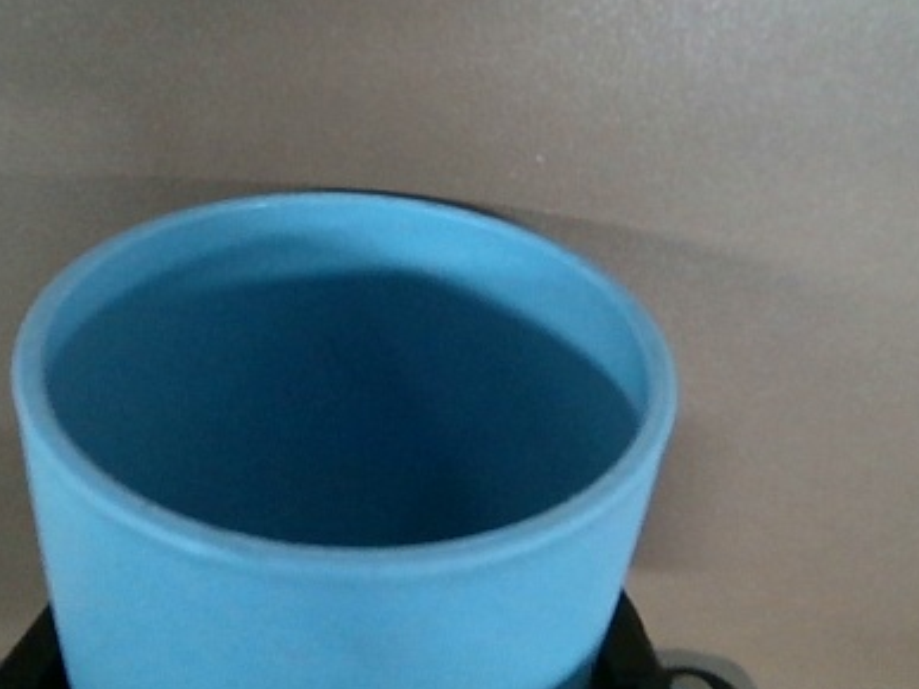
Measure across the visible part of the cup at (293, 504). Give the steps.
Physical size ≈ 6.7 cm
Edge pixels: (34, 504), (644, 504)
Size in pixels = 644 - 34 = 610 px
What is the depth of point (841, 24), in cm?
13.2
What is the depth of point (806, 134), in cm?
13.8
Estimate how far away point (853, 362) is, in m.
0.15
